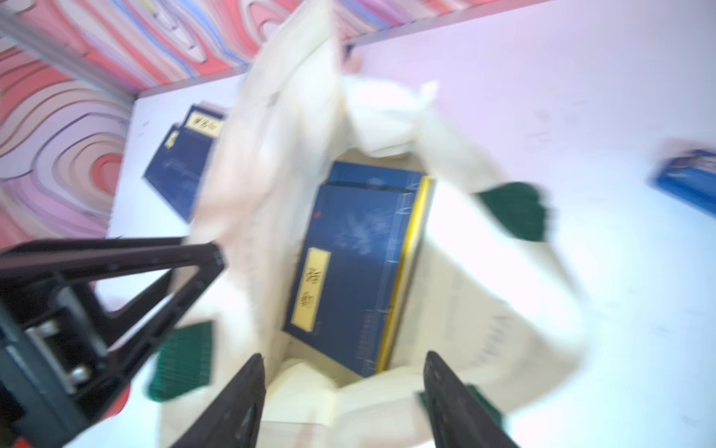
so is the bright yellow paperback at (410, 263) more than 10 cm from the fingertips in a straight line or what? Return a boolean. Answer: true
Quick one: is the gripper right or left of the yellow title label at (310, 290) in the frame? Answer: right
